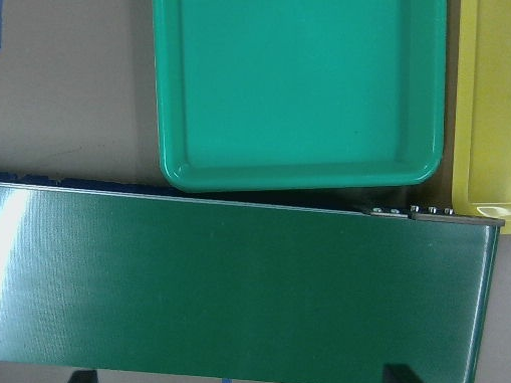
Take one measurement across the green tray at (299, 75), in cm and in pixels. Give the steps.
Actual size ≈ 25.0 cm
Edges: (157, 79), (444, 79)
Size in pixels = 444 - 157 = 287 px
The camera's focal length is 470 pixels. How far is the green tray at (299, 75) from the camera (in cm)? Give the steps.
Depth = focal length * actual size / size in pixels = 470 * 25.0 / 287 = 40.9 cm
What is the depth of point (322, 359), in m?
0.40
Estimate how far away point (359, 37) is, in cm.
42.3
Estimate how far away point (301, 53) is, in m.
0.42
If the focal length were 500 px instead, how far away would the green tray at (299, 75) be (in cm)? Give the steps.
Depth = focal length * actual size / size in pixels = 500 * 25.0 / 287 = 43.6 cm
